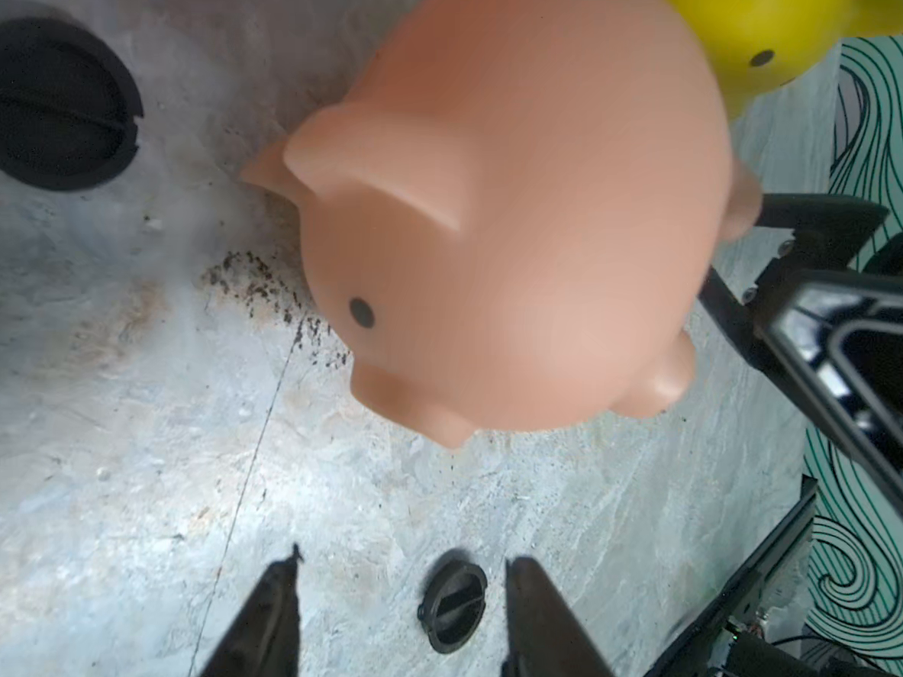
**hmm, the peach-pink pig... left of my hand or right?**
right

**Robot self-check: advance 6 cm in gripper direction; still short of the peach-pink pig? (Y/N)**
N

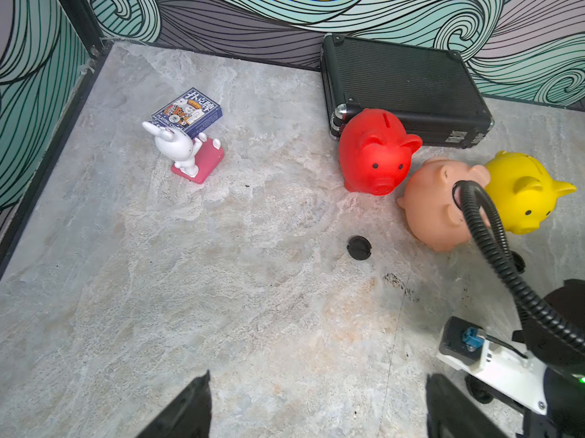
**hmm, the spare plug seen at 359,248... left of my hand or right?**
right

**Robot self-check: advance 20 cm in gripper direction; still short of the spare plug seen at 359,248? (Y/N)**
Y

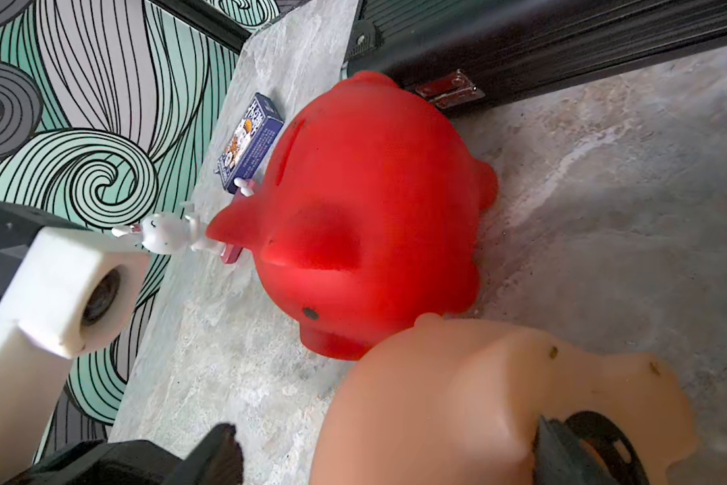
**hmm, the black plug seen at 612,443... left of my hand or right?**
right

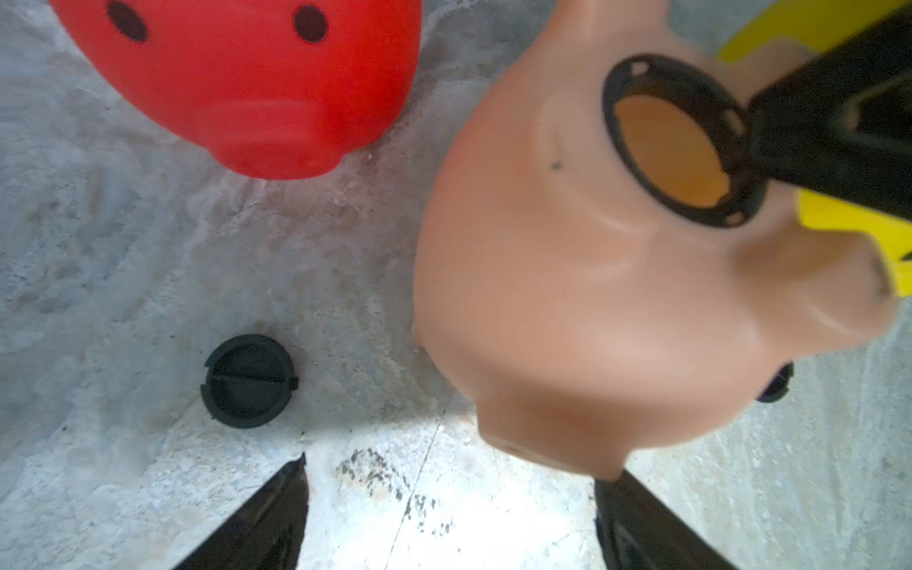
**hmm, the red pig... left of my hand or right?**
left

